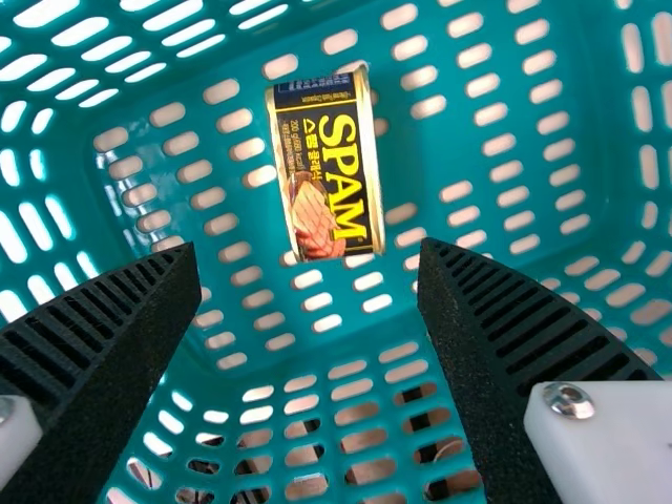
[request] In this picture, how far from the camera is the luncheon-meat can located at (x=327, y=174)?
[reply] 204 millimetres
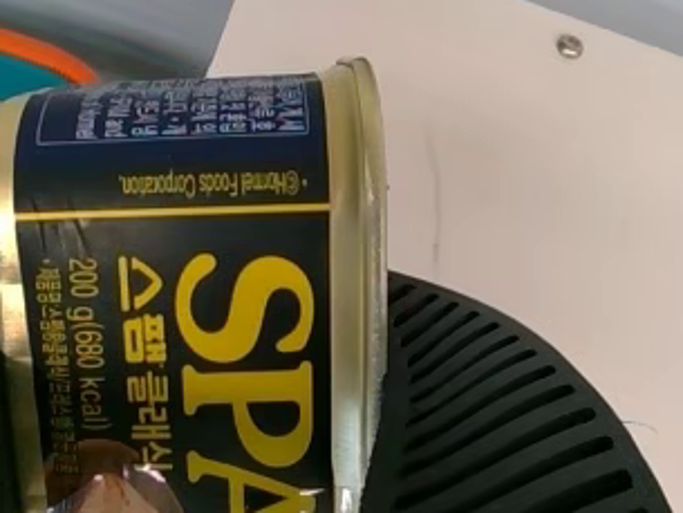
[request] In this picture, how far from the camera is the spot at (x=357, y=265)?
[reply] 107 millimetres
